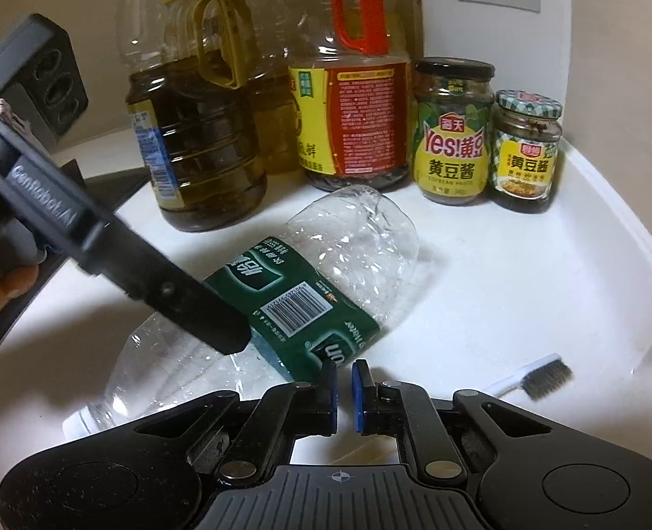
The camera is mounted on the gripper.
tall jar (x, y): column 452, row 132
